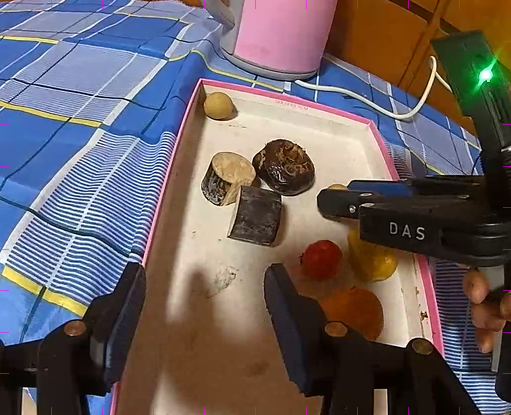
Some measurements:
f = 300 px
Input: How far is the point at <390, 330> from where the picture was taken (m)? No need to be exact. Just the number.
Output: 0.19
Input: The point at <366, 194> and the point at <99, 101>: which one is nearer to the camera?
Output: point at <366, 194>
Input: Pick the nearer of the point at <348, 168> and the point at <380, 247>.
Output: point at <380, 247>
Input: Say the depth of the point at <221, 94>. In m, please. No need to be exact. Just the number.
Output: 0.27
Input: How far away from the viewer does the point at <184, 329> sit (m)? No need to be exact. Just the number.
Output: 0.16
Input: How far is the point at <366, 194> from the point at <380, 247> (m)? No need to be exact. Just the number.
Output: 0.05
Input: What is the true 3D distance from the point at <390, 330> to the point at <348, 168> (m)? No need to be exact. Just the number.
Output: 0.16
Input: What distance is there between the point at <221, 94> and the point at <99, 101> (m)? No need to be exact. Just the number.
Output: 0.13
